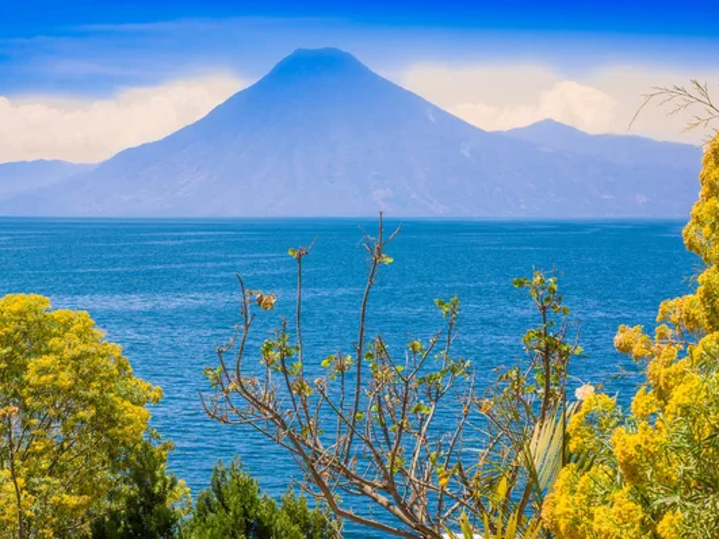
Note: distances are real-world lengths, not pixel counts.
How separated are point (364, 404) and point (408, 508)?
85.8 ft

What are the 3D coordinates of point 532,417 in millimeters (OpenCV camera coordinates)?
(1558, 1333, 7535)

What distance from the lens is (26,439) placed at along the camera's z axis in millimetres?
18154

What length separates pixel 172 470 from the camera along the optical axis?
103 feet

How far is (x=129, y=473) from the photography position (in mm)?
18534

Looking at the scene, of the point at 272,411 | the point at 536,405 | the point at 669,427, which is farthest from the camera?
the point at 536,405

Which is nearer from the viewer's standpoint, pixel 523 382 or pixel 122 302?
pixel 523 382

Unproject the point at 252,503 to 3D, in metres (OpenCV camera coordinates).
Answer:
(-2.08, 4.55, 16.32)

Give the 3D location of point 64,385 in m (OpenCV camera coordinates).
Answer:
(-5.75, 2.25, 16.30)

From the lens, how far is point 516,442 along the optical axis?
25.4 ft

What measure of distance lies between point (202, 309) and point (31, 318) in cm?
5919

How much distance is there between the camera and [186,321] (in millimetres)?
68215

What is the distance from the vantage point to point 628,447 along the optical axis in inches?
219

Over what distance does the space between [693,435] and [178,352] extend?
49.6 metres

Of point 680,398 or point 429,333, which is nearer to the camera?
point 680,398

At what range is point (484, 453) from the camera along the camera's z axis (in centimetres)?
827

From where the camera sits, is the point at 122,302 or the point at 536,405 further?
the point at 122,302

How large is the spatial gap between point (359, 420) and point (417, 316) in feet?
201

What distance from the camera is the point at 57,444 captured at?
1744 cm

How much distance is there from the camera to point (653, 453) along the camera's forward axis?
219 inches

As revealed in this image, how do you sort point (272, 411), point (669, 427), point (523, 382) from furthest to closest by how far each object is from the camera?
point (523, 382) → point (272, 411) → point (669, 427)

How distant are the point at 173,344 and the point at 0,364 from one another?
131ft

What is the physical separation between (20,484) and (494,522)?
9.09 meters
